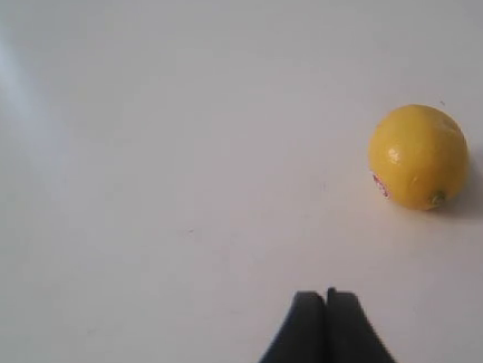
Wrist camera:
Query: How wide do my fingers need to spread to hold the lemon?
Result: 2.1 in
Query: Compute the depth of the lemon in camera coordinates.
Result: 11.4 in
